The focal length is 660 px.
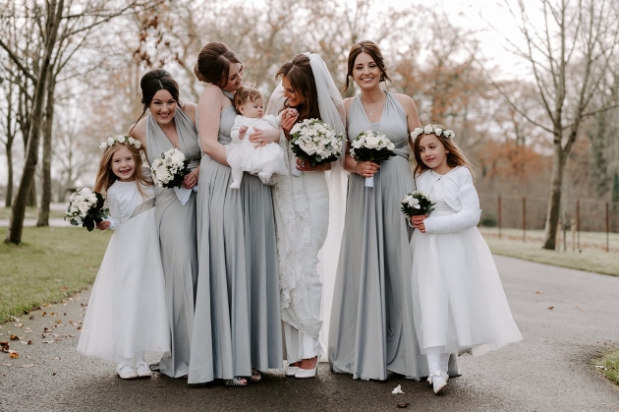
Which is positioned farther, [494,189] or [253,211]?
[494,189]

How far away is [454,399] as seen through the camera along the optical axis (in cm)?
500

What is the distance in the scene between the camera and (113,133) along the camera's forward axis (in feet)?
151

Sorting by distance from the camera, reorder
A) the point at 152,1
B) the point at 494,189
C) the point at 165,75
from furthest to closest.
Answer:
the point at 494,189, the point at 152,1, the point at 165,75

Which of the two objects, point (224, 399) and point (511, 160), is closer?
point (224, 399)

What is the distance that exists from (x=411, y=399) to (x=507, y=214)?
115 ft

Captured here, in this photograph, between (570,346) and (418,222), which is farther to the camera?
(570,346)

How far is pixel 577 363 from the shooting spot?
20.5ft

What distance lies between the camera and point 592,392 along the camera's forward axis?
17.1ft

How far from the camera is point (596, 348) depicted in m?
6.95

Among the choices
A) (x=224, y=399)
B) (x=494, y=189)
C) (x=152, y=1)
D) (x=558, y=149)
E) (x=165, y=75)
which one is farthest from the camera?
(x=494, y=189)

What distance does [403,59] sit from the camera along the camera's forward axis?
29.5m

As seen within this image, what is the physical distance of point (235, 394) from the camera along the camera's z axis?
16.8 feet

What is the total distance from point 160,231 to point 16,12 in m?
13.9

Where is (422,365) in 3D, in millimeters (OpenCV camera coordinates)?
(958, 1344, 5570)

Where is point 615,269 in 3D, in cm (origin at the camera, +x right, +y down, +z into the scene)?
(698, 146, 1505)

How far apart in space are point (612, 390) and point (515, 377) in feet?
2.59

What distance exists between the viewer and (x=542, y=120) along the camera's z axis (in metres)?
47.5

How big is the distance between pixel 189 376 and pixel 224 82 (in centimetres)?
249

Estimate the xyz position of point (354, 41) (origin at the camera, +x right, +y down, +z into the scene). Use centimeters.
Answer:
(184, -675, 2716)

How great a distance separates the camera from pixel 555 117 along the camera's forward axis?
21453 mm

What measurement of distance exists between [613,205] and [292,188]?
29.7 meters

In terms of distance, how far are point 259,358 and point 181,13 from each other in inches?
748
